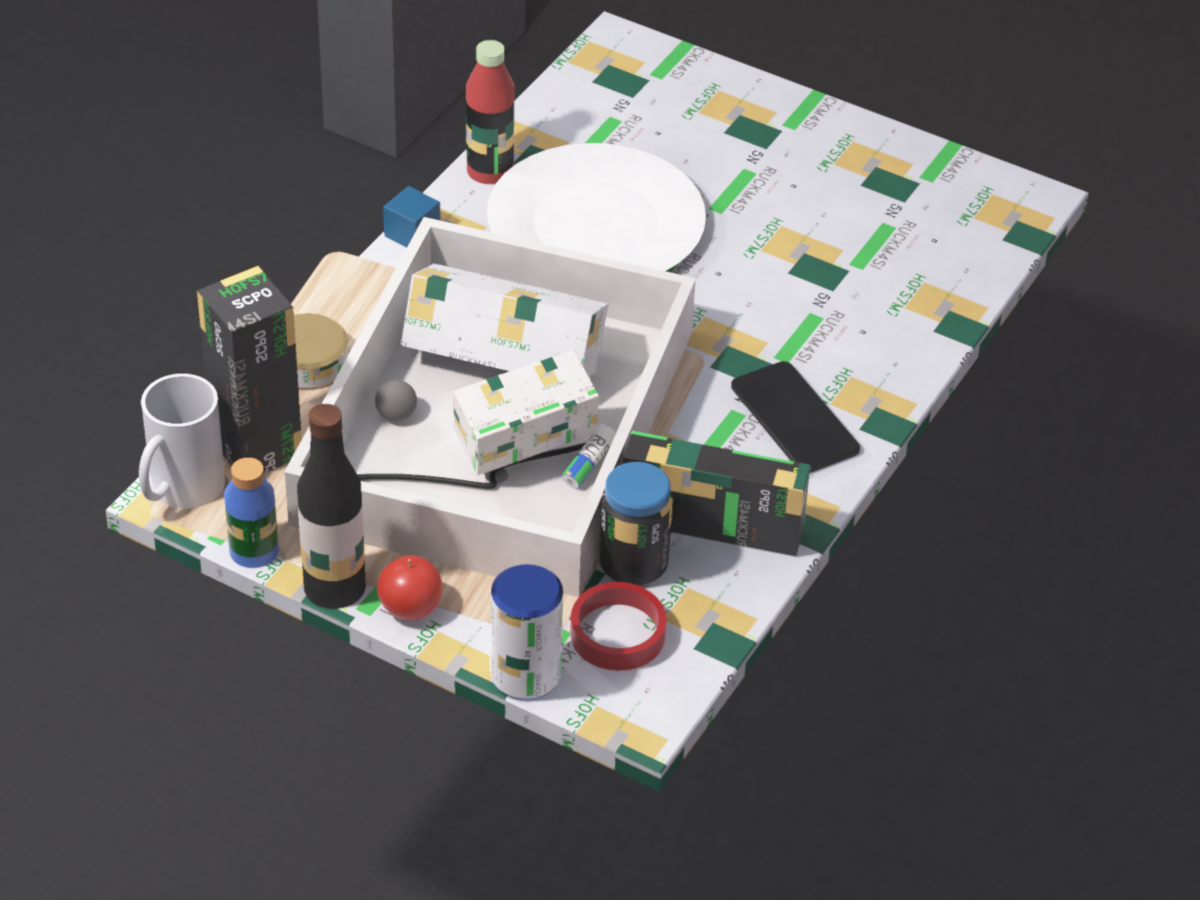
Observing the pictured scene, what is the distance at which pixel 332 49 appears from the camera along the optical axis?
4.372 metres

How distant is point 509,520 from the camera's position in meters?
2.739

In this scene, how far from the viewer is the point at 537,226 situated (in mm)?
3153

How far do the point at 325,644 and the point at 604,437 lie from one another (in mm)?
977

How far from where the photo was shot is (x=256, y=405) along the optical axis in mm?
2809

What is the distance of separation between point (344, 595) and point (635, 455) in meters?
0.311

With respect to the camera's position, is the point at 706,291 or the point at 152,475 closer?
the point at 152,475

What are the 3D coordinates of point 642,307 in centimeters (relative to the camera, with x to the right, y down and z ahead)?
(4.5, -15.0, 302.7)

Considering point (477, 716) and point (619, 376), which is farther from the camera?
point (477, 716)

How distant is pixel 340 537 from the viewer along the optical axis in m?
2.685

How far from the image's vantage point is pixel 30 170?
440.9 cm

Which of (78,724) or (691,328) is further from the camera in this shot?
(78,724)

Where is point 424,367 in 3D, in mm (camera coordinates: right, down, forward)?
(-183, -86, 2990)

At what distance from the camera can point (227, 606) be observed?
12.433ft

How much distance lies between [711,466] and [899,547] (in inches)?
46.11

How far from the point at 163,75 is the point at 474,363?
1.761m

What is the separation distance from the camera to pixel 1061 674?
3.746 meters
